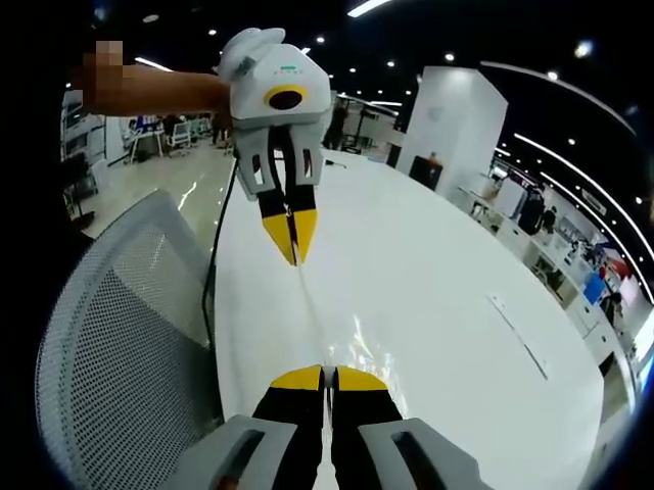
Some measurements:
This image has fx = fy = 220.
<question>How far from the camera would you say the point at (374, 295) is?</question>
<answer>0.364 m</answer>
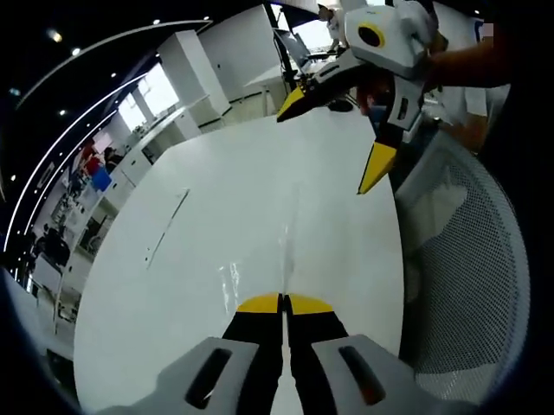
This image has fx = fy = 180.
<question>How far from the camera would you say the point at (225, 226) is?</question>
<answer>0.396 m</answer>
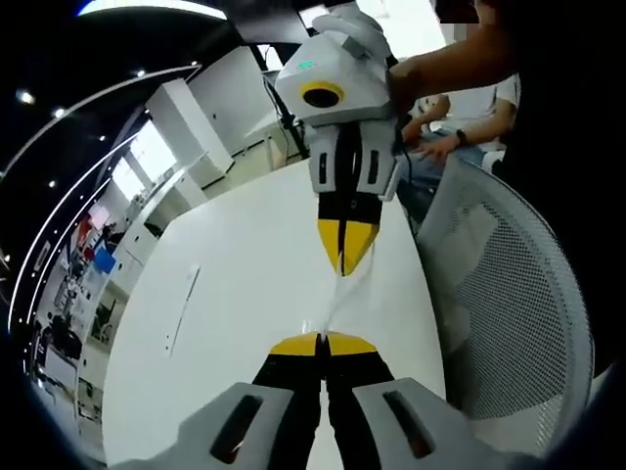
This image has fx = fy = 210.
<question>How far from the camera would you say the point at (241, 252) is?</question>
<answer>0.526 m</answer>
